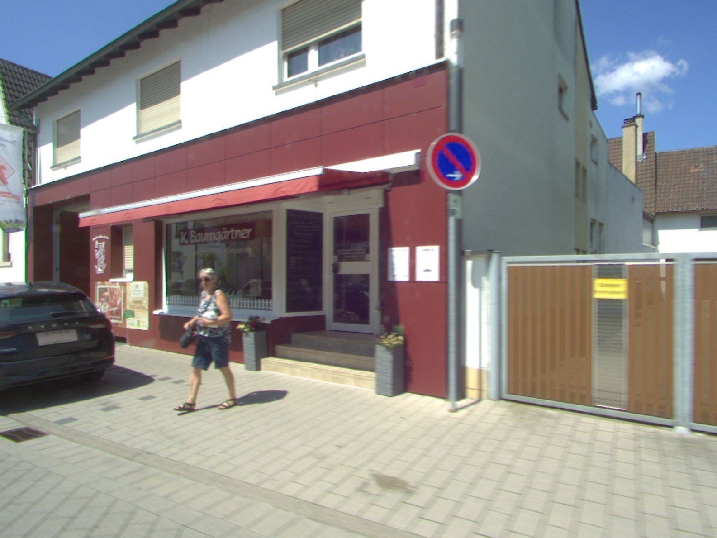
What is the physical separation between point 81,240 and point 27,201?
192 cm

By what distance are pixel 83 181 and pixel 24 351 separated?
24.7 ft

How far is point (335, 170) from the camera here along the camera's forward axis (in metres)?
6.34

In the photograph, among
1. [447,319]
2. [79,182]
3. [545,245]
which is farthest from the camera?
[79,182]

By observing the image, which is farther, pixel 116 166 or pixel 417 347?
pixel 116 166

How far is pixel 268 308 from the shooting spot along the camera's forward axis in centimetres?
763

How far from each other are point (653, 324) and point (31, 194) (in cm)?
1619

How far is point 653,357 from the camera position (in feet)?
14.3

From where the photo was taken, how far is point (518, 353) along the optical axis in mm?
5147

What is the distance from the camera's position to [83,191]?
38.0ft

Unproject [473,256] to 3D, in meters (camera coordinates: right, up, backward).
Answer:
(1.42, 0.14, -5.40)

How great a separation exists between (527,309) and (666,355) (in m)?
1.40

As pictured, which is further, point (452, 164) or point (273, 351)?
point (273, 351)

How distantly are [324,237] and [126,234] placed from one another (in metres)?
5.67

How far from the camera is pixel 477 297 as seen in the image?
5.37 metres

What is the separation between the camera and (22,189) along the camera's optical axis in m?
13.5

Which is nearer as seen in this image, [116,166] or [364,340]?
[364,340]

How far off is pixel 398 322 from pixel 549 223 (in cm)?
515

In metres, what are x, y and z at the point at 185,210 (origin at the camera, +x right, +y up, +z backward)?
(-2.44, 0.79, -6.36)

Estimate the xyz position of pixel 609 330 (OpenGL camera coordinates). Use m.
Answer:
(2.64, -0.62, -4.57)

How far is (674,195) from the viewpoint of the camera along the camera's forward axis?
2278 centimetres

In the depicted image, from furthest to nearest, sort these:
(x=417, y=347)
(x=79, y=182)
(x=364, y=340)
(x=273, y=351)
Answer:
(x=79, y=182) → (x=273, y=351) → (x=364, y=340) → (x=417, y=347)

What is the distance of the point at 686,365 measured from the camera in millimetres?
4174
